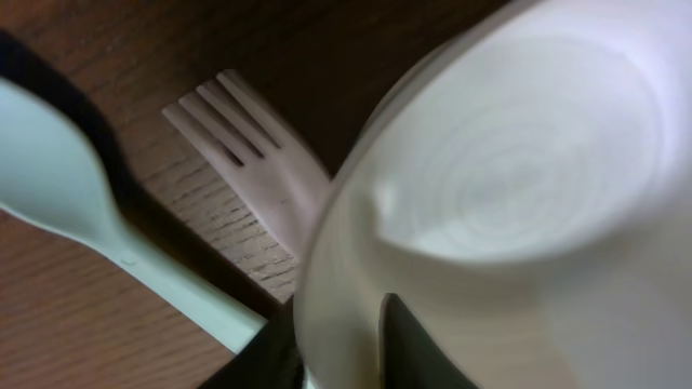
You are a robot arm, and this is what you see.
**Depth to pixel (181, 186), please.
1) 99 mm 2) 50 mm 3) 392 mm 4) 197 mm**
1

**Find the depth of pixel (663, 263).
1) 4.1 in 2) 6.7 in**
1

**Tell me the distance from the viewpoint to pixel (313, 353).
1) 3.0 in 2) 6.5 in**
1

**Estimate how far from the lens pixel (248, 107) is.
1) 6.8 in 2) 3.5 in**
2

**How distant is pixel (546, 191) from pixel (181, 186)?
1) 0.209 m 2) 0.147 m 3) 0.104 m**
3

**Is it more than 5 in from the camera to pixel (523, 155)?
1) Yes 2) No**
2

